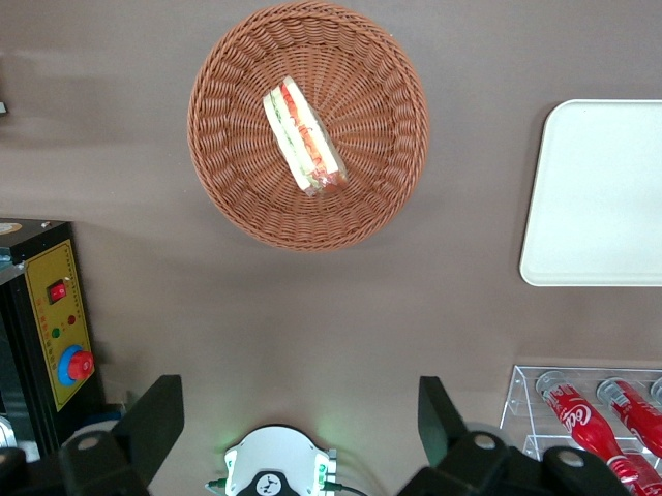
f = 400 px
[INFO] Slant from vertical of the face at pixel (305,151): 47°
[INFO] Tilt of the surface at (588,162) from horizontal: 1°
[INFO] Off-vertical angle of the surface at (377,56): 26°
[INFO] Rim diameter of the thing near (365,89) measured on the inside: 27.3 cm
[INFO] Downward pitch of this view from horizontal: 70°
